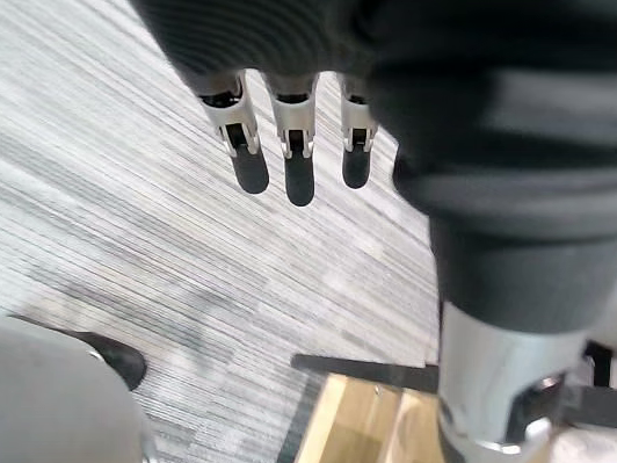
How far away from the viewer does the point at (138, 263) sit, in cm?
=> It's roughly 53.7 cm from the lens.
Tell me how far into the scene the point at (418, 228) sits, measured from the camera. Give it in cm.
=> Approximately 78.3 cm.
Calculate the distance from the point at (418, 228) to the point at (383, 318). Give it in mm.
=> Best guess: 226 mm.
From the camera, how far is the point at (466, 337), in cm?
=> 6.1 cm or so.
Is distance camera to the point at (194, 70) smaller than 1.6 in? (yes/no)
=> No.
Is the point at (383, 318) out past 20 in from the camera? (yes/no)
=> Yes.
